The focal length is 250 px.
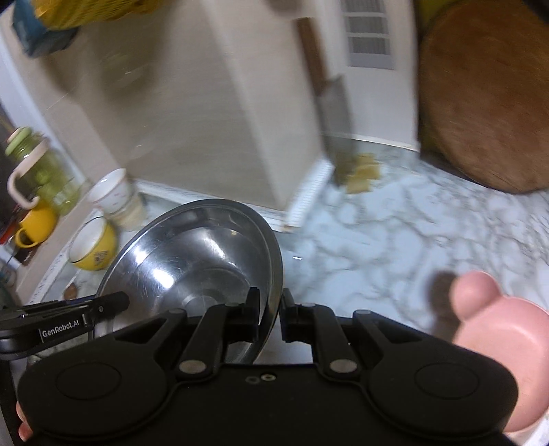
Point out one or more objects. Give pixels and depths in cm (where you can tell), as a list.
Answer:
- bowl (192, 268): 20.6 cm
- white wall column (257, 103): 24.4 cm
- green jar (38, 172)
- pink dish (504, 340)

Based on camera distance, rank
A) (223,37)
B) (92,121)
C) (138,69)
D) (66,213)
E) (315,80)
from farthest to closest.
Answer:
(66,213) → (92,121) → (315,80) → (138,69) → (223,37)

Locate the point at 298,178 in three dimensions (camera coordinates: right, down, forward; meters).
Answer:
(0.043, -0.079, 0.364)

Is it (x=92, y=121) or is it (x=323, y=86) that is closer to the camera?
(x=323, y=86)

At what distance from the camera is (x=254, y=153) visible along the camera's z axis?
0.926ft

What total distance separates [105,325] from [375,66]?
482mm

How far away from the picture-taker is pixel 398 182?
0.427 metres

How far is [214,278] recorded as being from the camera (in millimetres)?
197

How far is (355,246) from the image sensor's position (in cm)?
37.0

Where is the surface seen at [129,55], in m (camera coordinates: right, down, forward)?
(-0.179, -0.229, 0.233)

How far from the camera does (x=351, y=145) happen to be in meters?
0.439

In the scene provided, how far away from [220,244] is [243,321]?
111mm

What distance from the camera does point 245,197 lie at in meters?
0.369

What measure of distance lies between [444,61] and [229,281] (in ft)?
1.323

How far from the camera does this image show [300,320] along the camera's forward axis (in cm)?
9.7

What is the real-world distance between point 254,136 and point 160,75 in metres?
0.143

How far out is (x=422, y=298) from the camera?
288mm

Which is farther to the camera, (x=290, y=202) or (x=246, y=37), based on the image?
(x=290, y=202)
